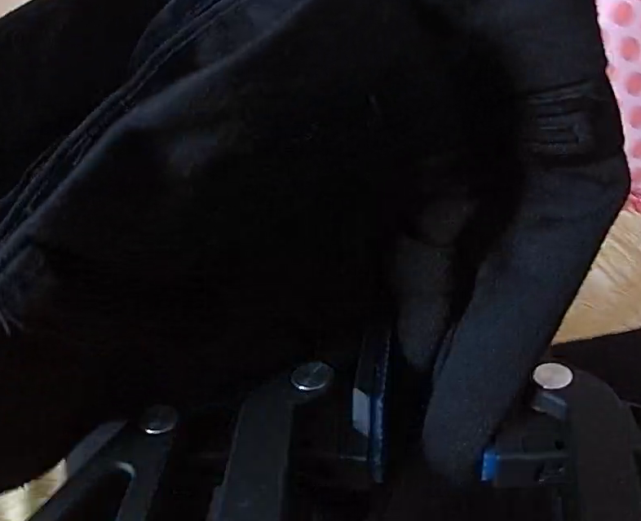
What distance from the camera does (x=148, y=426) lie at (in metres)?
0.08

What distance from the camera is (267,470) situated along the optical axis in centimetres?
6.4

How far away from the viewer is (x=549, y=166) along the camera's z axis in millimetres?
76

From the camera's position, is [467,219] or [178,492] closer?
[178,492]

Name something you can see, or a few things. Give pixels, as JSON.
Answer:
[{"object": "bunched black cloth", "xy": [240, 156]}]

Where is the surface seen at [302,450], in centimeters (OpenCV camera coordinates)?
(-0.4, 2.9, 7.3)

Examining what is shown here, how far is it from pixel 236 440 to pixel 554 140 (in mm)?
69

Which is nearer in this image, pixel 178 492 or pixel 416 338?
pixel 178 492

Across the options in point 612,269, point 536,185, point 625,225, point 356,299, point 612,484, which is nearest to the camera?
point 612,484

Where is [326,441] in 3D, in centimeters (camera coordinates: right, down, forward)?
(0.0, 2.8, 7.5)

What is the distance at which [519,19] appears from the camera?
0.06 m

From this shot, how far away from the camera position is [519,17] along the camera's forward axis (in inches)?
2.49

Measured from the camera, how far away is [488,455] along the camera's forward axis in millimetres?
72

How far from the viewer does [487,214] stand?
88 millimetres

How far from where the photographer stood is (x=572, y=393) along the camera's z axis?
7.2 centimetres

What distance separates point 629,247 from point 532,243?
1.620ft

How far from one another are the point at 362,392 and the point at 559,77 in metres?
0.06
